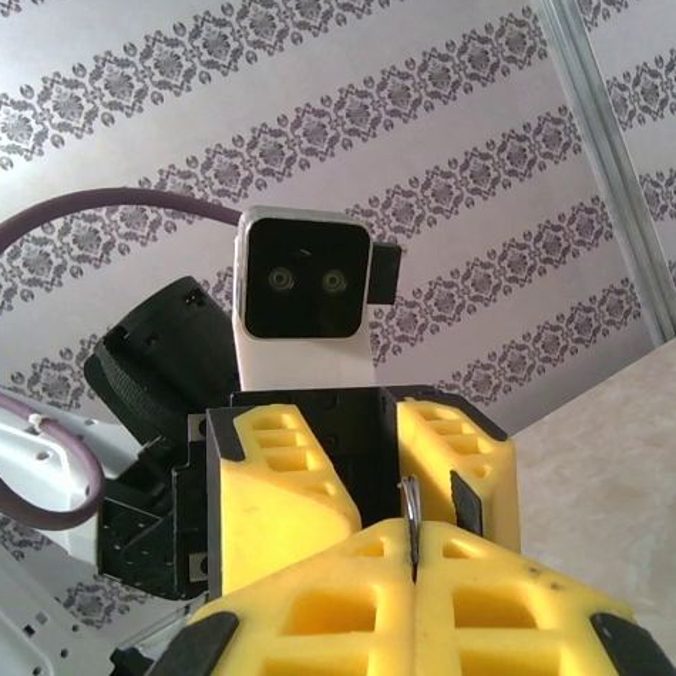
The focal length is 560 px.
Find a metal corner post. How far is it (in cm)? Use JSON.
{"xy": [662, 298], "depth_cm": 84.5}
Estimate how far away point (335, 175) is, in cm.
71.1
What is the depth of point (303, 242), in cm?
18.7
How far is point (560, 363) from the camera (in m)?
0.84
